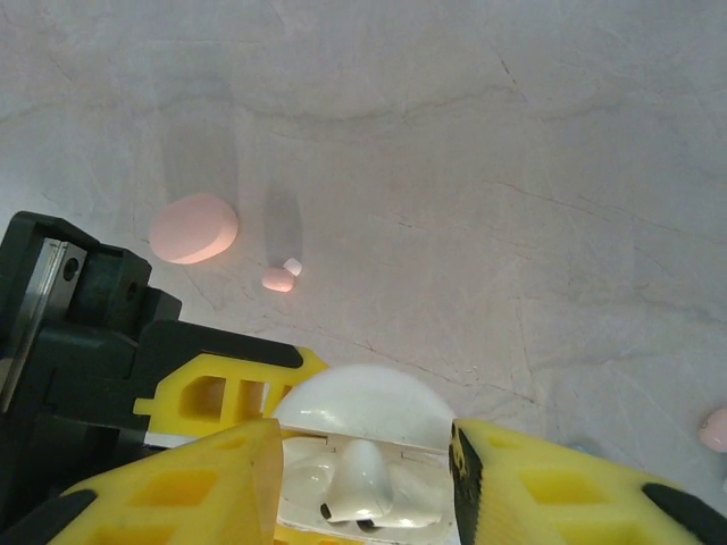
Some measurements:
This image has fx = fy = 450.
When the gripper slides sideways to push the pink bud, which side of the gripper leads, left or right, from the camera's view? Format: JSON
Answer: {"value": "left"}
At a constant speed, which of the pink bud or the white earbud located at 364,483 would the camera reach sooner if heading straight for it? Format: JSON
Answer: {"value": "the white earbud"}
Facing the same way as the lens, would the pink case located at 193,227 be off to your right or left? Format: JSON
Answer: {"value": "left"}
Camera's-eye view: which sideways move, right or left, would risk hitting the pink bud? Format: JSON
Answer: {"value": "left"}
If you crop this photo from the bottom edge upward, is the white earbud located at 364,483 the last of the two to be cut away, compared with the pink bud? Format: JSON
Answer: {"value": "no"}
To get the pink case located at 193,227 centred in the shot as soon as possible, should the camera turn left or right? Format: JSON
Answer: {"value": "left"}
